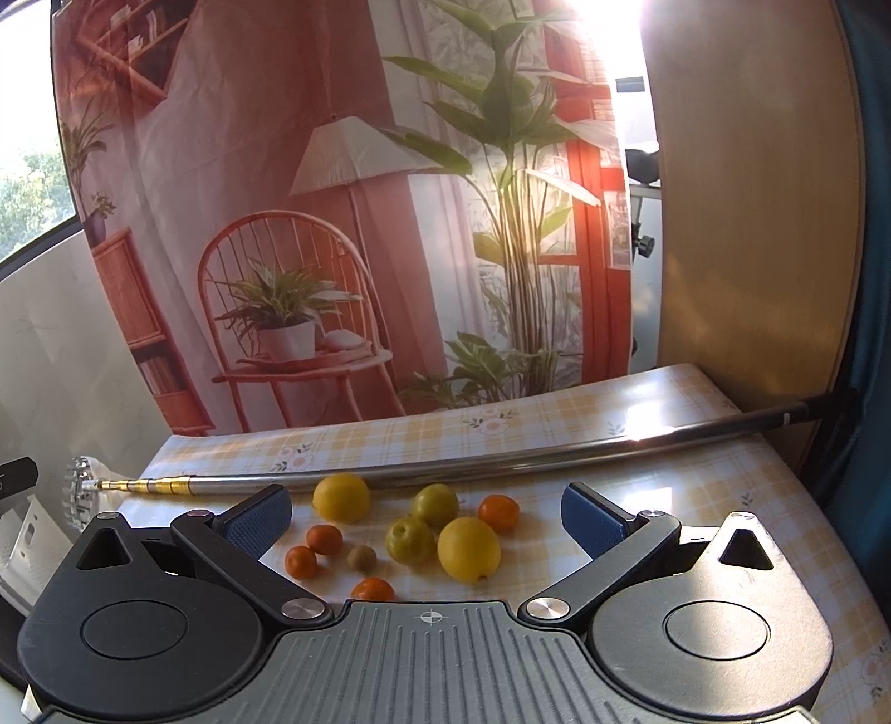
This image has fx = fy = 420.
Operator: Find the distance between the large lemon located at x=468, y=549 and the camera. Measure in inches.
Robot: 13.0
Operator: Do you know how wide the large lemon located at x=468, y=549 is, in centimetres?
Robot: 5.4
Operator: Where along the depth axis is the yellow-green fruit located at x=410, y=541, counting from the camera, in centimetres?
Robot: 36.1
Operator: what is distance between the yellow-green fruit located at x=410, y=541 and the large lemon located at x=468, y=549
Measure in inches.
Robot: 2.3
